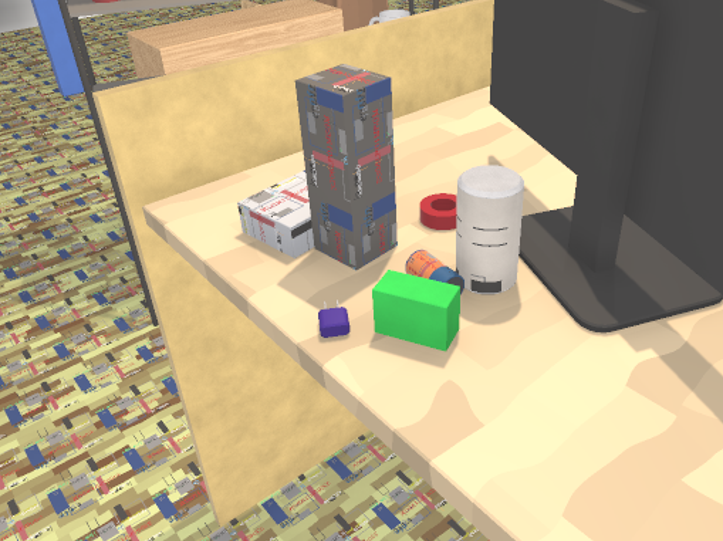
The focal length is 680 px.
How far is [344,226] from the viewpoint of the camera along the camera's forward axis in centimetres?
73.7

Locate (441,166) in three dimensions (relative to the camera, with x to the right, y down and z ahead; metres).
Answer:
(0.113, -0.148, 0.959)

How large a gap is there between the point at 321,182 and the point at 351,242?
0.234ft

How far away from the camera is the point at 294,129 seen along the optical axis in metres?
1.030

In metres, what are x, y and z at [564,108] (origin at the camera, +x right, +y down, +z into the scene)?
(0.229, -0.183, 0.751)

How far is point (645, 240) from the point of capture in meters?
0.755

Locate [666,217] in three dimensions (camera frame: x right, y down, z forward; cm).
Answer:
(28.4, -4.9, 61.3)

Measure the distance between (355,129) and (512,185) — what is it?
0.163 meters

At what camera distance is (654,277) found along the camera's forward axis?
69.7cm

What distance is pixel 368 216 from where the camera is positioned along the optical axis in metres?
0.738

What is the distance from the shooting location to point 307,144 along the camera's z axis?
71.9cm

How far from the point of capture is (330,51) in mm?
1008

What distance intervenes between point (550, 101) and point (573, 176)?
6.56 inches

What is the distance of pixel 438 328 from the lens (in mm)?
628

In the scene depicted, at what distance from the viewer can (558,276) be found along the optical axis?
71.0cm
